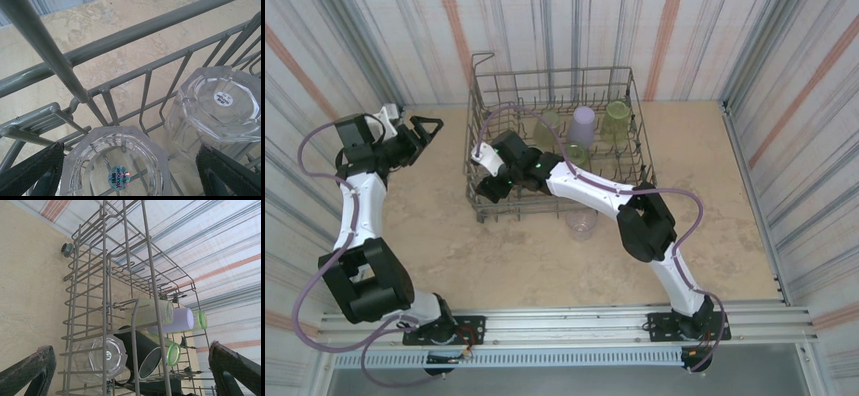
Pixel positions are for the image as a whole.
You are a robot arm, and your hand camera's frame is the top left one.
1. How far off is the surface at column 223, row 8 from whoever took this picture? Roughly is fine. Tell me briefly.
Looks like 347 millimeters.
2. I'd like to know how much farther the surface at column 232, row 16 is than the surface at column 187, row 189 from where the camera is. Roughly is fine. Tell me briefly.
Something like 131 millimeters.
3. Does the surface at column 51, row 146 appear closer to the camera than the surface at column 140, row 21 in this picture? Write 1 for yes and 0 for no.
1
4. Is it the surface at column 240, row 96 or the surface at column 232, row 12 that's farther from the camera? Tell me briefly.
Looks like the surface at column 232, row 12.
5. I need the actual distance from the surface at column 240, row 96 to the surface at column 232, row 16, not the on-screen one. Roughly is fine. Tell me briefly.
approx 306 millimeters
